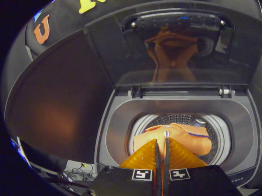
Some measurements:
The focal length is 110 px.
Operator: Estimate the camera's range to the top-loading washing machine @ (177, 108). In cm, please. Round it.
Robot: 27
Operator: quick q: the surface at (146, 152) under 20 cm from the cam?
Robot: yes
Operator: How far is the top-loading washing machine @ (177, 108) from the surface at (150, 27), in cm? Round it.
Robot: 23
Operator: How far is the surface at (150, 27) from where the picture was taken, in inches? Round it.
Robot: 6
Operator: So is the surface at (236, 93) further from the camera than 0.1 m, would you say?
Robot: yes
